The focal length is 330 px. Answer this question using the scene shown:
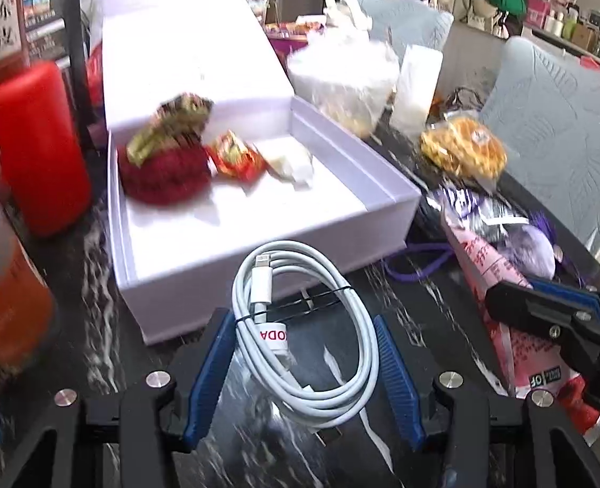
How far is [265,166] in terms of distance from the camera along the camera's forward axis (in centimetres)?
33.6

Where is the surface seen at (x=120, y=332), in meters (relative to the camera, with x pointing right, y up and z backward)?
(-0.126, -0.063, -0.200)

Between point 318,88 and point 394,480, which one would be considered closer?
point 394,480

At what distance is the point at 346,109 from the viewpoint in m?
0.367

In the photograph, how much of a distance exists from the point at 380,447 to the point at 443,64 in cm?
256.6

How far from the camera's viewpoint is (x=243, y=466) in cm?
15.0

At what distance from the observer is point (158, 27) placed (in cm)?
34.4

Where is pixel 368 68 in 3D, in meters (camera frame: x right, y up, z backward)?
(0.087, 0.220, -0.363)

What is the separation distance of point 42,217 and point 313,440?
29.0 centimetres

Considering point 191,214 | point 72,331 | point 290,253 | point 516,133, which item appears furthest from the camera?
point 516,133

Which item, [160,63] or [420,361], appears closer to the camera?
[420,361]

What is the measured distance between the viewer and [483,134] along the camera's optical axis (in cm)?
35.4

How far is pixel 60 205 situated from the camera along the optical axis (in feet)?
0.803

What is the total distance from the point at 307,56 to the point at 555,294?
385mm

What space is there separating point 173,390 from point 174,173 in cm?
23.2

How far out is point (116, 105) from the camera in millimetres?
297

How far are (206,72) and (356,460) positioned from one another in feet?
1.331

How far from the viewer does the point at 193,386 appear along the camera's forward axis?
0.255ft

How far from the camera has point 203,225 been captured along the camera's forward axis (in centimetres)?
27.8

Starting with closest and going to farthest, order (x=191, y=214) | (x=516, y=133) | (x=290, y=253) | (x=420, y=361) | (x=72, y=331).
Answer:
(x=420, y=361) → (x=290, y=253) → (x=72, y=331) → (x=191, y=214) → (x=516, y=133)

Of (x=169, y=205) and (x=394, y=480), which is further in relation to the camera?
(x=169, y=205)

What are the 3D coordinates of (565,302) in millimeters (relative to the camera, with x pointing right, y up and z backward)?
(109, -25, -100)

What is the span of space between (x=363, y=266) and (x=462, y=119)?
0.853 feet
